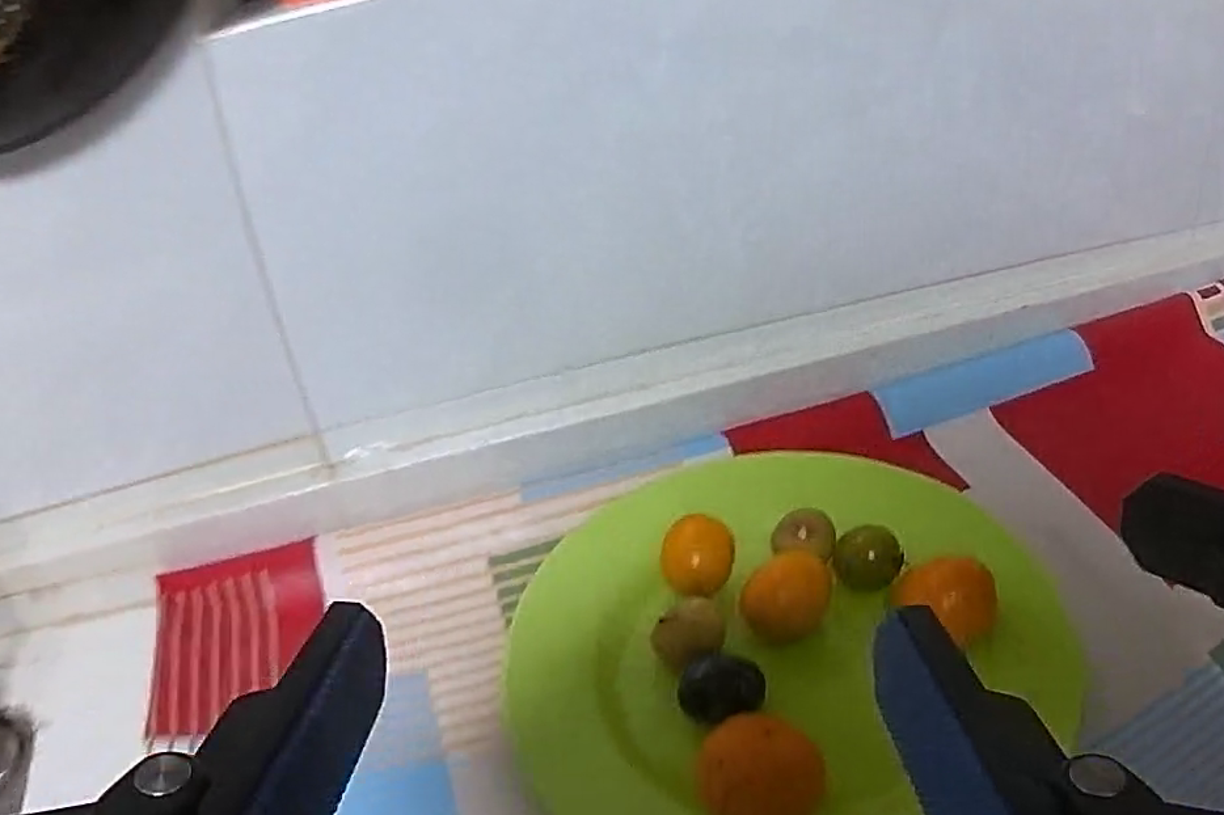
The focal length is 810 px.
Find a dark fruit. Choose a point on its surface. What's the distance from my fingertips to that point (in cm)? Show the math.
Where the fingertips would meet: at (627, 613), depth ~ 13.1 cm
Dark fruit: at (721, 683), depth ~ 26.0 cm
Ahead = object depth - fingertip depth = 26.0 - 13.1 = 12.9 cm
Right of the fingertips ~ 3.1 cm
Down from the fingertips ~ 6.0 cm
Straight-line distance = sqrt(ahead**2 + right**2 + down**2) = sqrt(12.9**2 + 3.1**2 + 6.0**2) = 14.6 cm
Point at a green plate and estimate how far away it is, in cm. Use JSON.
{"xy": [606, 748], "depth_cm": 25.8}
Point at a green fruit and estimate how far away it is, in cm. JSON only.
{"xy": [868, 553], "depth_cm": 30.4}
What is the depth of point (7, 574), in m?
0.312
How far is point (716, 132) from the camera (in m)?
0.333
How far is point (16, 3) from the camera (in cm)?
18.2
